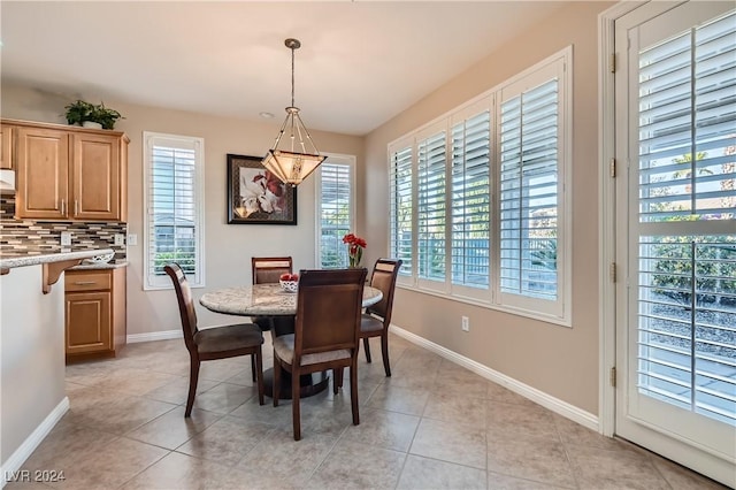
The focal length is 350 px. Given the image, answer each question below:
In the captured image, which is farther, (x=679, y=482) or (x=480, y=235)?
(x=480, y=235)

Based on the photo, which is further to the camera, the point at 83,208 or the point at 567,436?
the point at 83,208

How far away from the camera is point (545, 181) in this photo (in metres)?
2.40

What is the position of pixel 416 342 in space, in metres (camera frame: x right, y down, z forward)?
(0.54, 1.07, 3.84)

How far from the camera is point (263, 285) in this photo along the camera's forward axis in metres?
3.11

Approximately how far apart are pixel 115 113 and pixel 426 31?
327 cm

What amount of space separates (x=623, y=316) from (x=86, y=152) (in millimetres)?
4628

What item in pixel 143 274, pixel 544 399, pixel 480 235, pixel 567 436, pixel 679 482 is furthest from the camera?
pixel 143 274

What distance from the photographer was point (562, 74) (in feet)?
7.45

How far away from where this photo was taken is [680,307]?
5.58 feet

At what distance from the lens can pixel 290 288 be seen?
271 cm

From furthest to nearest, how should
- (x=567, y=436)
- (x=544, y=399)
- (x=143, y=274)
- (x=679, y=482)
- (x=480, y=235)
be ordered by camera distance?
(x=143, y=274) > (x=480, y=235) > (x=544, y=399) > (x=567, y=436) > (x=679, y=482)

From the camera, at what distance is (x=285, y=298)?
2.40 metres

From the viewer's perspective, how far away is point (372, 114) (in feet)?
13.9

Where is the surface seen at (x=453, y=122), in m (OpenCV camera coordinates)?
(0.80, -1.15, 3.27)

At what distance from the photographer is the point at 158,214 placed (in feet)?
13.0

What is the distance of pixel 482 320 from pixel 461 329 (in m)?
0.29

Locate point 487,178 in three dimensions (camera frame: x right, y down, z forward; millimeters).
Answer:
(989, -549, 2895)

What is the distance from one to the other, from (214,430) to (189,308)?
0.76 meters

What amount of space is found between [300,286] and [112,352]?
268 centimetres

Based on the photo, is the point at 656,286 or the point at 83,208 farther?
the point at 83,208

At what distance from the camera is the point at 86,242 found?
3.71 meters

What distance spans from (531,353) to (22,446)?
305 cm
